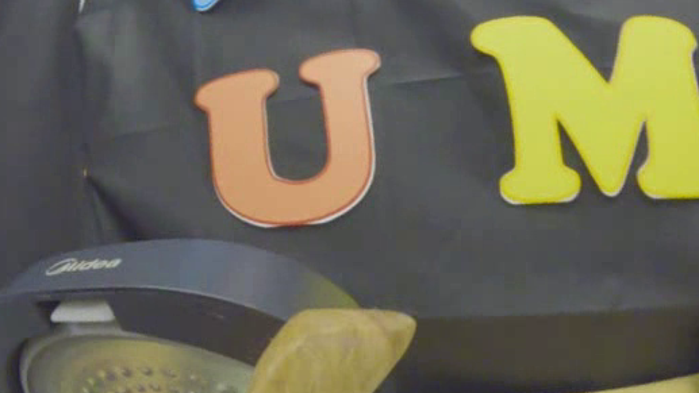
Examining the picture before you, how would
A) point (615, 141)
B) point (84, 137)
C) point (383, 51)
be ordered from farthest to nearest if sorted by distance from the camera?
1. point (84, 137)
2. point (383, 51)
3. point (615, 141)

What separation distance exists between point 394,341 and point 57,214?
2.714 feet

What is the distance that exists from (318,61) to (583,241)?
50.6cm

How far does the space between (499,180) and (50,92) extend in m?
0.843

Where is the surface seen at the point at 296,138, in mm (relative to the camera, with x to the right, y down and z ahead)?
(-81, -110, 721)

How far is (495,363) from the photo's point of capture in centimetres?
62.7

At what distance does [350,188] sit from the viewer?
689mm

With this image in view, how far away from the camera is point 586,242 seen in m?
0.582

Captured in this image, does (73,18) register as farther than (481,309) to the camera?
Yes

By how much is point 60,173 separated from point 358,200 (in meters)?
0.576

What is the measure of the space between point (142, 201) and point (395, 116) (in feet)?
1.574

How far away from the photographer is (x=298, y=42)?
72.5 cm

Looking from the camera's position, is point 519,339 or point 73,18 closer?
point 519,339

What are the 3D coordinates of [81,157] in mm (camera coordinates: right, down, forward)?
(-540, -123, 811)

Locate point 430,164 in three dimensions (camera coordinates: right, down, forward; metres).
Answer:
(0.120, -0.059, 0.657)

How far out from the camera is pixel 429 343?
655mm

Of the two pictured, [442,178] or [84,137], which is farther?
[84,137]

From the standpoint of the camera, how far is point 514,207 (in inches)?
24.25

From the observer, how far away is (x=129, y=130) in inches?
30.80

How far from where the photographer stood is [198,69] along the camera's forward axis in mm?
776

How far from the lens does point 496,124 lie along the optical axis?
2.051 feet

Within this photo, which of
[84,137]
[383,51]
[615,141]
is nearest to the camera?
[615,141]

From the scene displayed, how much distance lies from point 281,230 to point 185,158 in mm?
233
